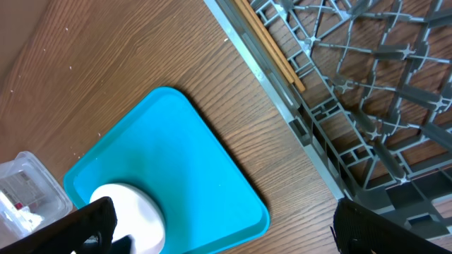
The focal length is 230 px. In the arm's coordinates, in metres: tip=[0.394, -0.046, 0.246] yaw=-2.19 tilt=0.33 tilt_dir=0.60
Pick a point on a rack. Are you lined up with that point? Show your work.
Rack: at (367, 92)
Spot straight below the gripper: (280, 98)
Gap right in the picture ≈ 0.105 m
Gap up in the picture ≈ 0.016 m
Picture right, in the arm's axes = (cos(yaw), sin(yaw)) = (cos(-2.19), sin(-2.19)) = (-0.580, -0.814)
Picture up, in the arm's axes = (-sin(yaw), cos(yaw)) = (0.814, -0.580)
Move = gap right · picture right + gap up · picture up = 0.105 · (-0.580, -0.814) + 0.016 · (0.814, -0.580) = (-0.048, -0.095) m
Goal = tip + move = (0.394, -0.046) + (-0.048, -0.095) = (0.346, -0.141) m
Length of the move = √((-0.048)² + (-0.095)²) = 0.106 m
Lined up (within 0.02 m)? 0.106 ≥ 0.02, so no
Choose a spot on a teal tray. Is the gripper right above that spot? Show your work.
Teal tray: at (177, 169)
Spot straight below the gripper: (280, 98)
Gap right in the picture ≈ -0.173 m
Gap up in the picture ≈ -0.145 m
Picture right, in the arm's axes = (cos(yaw), sin(yaw)) = (cos(-2.19), sin(-2.19)) = (-0.580, -0.814)
Picture up, in the arm's axes = (-sin(yaw), cos(yaw)) = (0.814, -0.580)
Move = gap right · picture right + gap up · picture up = -0.173 · (-0.580, -0.814) + (-0.145) · (0.814, -0.580) = (-0.018, 0.225) m
Goal = tip + move = (0.394, -0.046) + (-0.018, 0.225) = (0.376, 0.179) m
Length of the move = √((-0.018)² + 0.225²) = 0.226 m
Lined up (within 0.02 m)? 0.226 ≥ 0.02, so no
